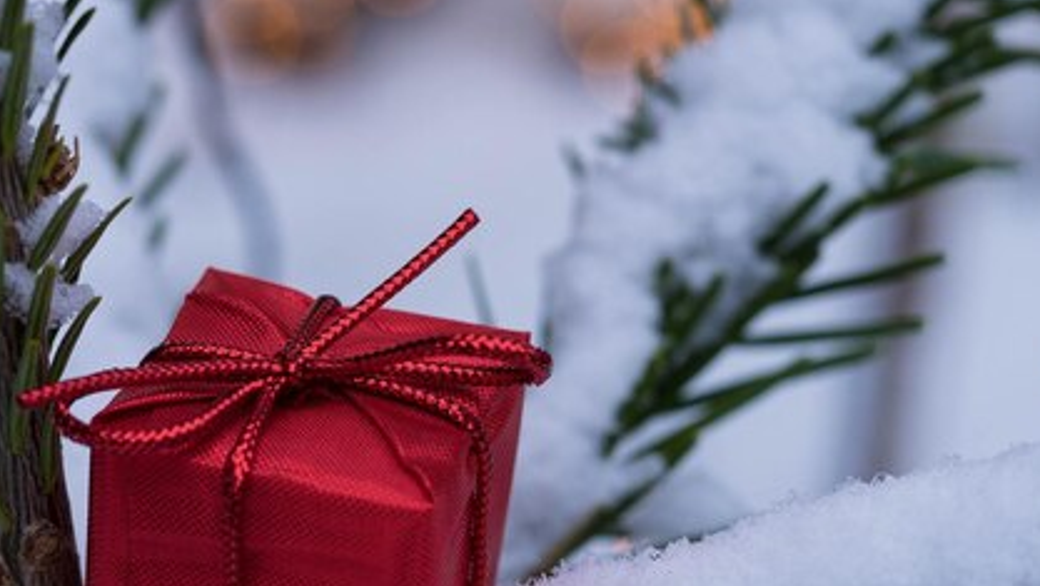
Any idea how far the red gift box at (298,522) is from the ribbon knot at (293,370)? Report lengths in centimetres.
1.9 centimetres

